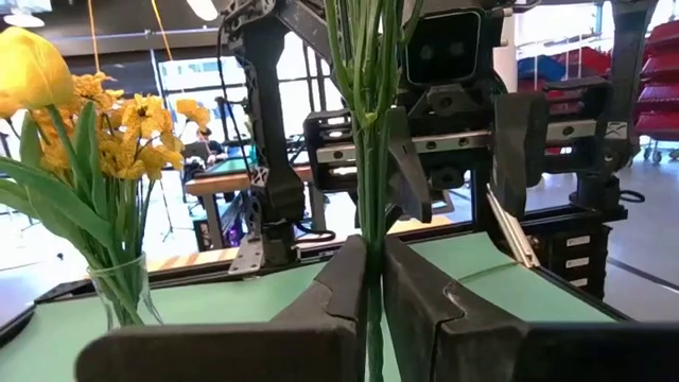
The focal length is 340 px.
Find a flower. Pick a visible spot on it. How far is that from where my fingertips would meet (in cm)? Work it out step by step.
Where the fingertips would meet: pixel (374, 254), depth ≈ 11.0 cm
Flower: pixel (36, 81), depth ≈ 20.1 cm
Forward = object depth - fingertip depth = 20.1 - 11.0 = 9.1 cm
Right of the fingertips ≈ -19.2 cm
Down from the fingertips ≈ -8.6 cm
Straight-line distance = √(forward² + right² + down²) = √(9.1² + (-19.2)² + (-8.6)²) = 22.9 cm
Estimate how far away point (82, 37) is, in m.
3.698
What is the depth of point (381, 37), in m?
0.095
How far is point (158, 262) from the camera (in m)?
0.653
